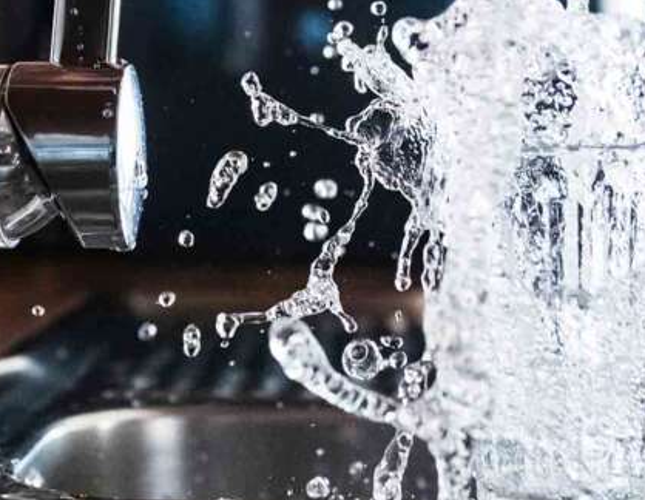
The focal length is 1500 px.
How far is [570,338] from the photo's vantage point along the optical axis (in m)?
0.60

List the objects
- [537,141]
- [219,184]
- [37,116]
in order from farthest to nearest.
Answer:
[219,184], [537,141], [37,116]

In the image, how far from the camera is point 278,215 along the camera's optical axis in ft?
4.75

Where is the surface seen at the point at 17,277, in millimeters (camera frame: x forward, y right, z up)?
(1338, -275, -25)

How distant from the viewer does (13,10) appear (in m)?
1.43

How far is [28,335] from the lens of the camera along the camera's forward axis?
3.40 ft

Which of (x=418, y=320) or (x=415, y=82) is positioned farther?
(x=418, y=320)

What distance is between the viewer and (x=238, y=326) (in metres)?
1.18

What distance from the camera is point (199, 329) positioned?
3.77 ft

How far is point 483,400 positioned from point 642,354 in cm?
8

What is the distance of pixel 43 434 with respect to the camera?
2.58ft

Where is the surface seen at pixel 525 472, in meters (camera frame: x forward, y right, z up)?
(0.60, 0.08, -0.09)

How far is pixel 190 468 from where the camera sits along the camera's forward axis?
2.89 ft

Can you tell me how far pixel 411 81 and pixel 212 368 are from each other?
12.6 inches

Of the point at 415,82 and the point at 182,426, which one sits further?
the point at 182,426

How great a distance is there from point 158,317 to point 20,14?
1.31 ft

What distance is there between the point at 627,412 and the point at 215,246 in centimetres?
88

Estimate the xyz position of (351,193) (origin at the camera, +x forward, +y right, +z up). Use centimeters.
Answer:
(144, 3, 5)

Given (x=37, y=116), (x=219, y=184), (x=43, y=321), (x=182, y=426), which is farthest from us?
(x=219, y=184)

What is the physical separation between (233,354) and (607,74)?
1.57 feet

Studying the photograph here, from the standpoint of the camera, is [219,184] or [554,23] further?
[219,184]

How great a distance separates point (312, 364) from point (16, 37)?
0.99m

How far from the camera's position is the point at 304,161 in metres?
1.47
